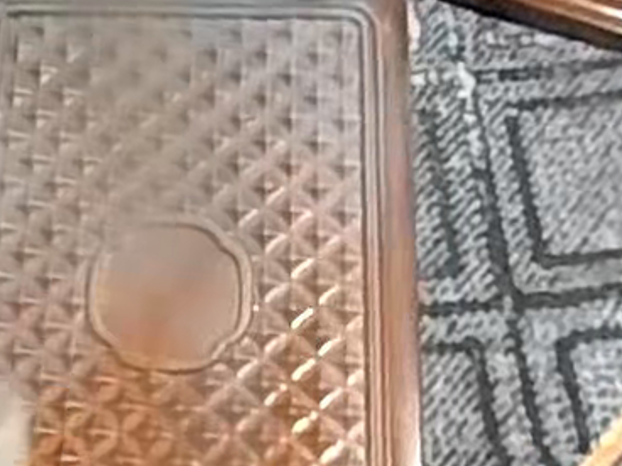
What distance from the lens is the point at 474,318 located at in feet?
1.694

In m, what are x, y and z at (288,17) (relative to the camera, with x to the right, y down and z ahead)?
(-0.011, -0.099, 0.541)

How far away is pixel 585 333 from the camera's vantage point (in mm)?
512

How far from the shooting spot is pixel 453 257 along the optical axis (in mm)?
528

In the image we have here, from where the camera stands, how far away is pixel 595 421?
500 mm

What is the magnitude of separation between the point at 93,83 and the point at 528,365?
0.228m

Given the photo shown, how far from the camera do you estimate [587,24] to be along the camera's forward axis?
1.860 ft

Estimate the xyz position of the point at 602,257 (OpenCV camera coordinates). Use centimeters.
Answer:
(12.6, 1.1, 52.5)

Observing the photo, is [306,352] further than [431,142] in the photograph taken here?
No

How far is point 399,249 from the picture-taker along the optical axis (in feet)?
1.653

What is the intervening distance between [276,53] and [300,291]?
11.5cm

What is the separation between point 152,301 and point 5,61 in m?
0.135

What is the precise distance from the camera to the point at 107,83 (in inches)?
20.65

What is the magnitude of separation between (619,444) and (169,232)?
20.9cm

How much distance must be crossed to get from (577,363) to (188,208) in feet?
0.580

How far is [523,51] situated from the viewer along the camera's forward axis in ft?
1.874

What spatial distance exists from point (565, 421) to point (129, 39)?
254 millimetres

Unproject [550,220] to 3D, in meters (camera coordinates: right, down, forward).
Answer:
(0.105, -0.006, 0.535)

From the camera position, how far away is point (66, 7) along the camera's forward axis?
0.539 meters
